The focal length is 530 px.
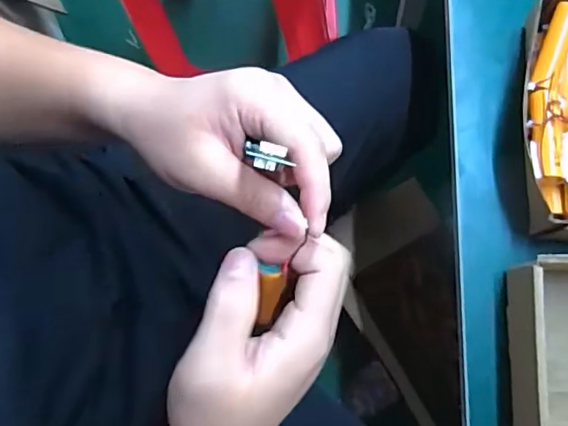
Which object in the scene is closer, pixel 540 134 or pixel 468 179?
pixel 540 134

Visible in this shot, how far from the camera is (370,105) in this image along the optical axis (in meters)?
0.619

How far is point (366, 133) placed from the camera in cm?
61.8

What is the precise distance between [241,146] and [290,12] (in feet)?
1.878

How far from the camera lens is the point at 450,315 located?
104.5cm

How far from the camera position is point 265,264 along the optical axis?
1.001ft

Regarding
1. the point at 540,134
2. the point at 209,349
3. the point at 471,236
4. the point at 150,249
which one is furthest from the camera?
the point at 150,249

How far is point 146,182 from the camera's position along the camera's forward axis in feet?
1.705

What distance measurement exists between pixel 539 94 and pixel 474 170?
8.1cm

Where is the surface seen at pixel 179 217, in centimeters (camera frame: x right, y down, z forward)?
(-9.5, 0.1, 52.2)

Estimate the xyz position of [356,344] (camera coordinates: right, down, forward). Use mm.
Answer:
(166, 287, 1206)

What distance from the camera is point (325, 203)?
276mm

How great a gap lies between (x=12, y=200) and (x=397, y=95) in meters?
0.411

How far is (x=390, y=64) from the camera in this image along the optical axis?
61.4 cm

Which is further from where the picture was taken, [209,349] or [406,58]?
[406,58]

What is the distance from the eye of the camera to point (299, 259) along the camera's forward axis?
296 mm

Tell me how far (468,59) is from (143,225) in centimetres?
32.8

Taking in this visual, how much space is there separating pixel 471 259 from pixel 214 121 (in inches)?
9.54

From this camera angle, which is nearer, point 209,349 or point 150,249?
point 209,349

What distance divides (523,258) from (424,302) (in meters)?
0.695

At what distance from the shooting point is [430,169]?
3.224ft

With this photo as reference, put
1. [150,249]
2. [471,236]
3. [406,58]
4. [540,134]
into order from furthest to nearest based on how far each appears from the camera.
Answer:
1. [406,58]
2. [150,249]
3. [471,236]
4. [540,134]

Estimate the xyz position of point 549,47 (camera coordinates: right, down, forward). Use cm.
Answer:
(21.1, -13.1, 38.2)
